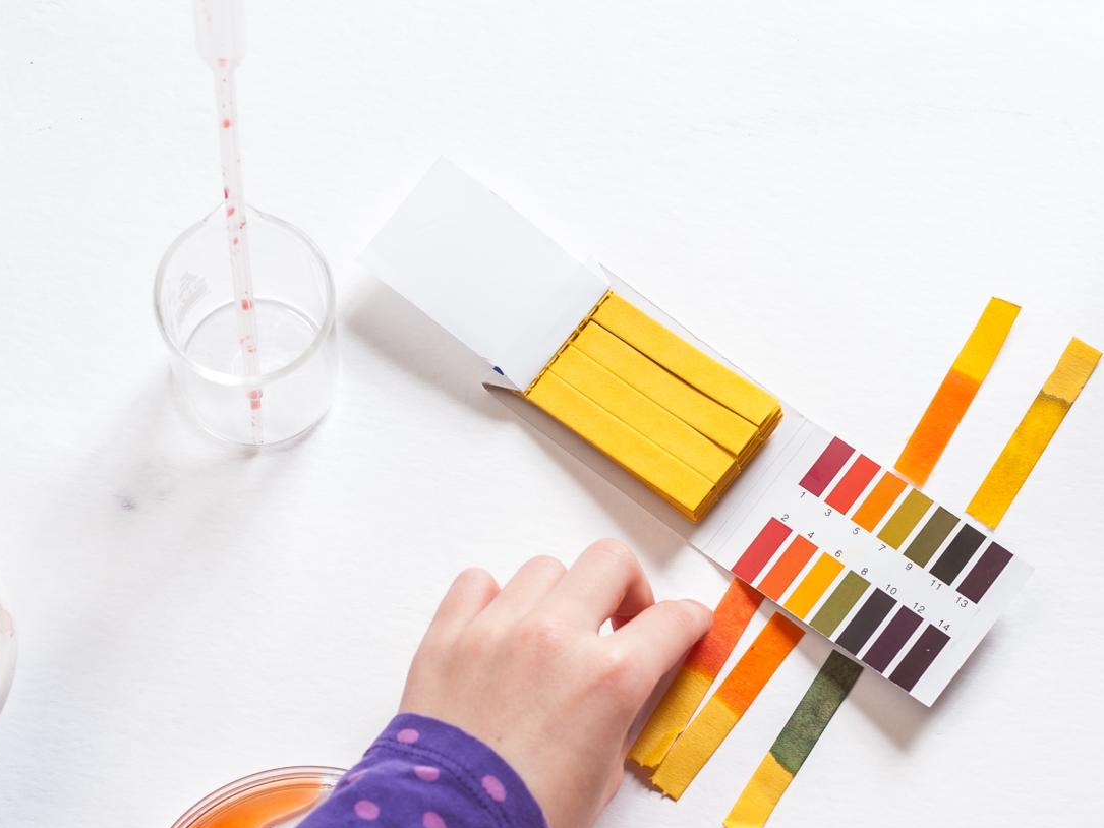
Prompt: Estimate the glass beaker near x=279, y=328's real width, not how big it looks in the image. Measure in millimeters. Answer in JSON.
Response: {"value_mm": 43}

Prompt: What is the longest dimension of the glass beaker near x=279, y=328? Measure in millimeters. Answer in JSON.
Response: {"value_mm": 61}

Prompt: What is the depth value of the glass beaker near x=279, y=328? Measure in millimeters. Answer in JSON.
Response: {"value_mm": 478}

